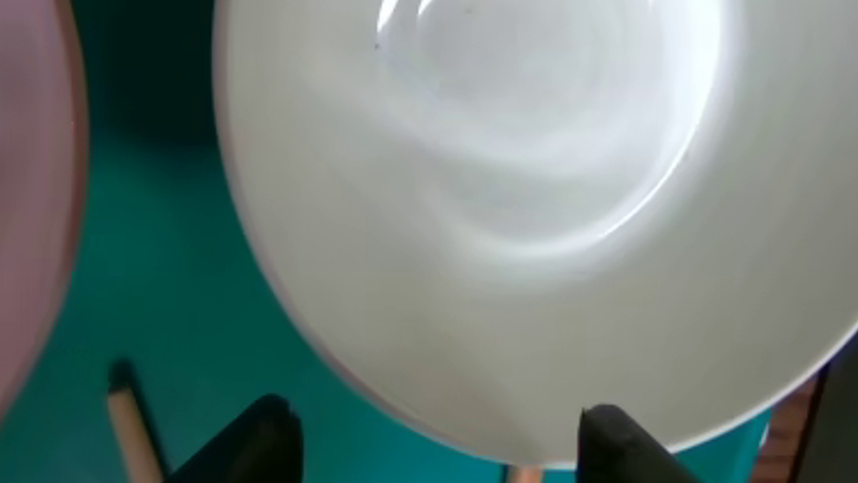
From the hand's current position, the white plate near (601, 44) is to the right.
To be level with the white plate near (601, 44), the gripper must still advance 2.9 in.
